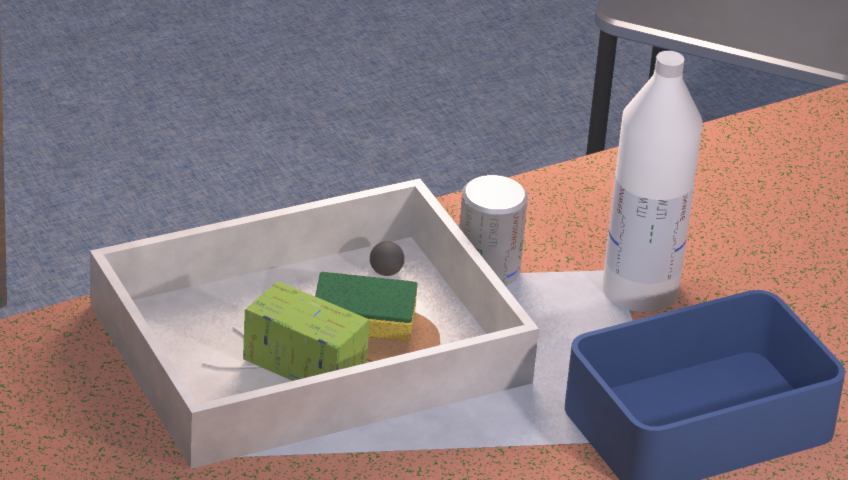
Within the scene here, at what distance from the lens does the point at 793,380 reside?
10.870 feet

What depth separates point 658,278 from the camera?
339.2 cm

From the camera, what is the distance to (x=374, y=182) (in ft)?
16.542

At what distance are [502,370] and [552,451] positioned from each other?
11.4 cm

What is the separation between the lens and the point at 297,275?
342.8 centimetres

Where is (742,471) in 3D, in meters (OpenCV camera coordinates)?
(0.336, 0.244, 3.202)

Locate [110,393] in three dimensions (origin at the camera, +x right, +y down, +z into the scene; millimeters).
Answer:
(-335, 164, 3242)

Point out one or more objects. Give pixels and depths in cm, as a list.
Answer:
- bin (703, 389): 330.6 cm
- ball (387, 258): 341.1 cm

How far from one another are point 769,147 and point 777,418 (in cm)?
60.2

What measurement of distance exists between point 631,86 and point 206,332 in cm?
212.0

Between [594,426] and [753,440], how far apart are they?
0.550 ft

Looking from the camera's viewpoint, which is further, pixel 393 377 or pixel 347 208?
pixel 347 208

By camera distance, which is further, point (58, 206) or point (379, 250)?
point (58, 206)

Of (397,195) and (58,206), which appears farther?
(58,206)

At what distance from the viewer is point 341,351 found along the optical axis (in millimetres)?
3218

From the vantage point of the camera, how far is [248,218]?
11.116 ft

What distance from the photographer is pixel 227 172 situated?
503.9 cm

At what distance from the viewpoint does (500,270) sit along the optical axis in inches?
134.58
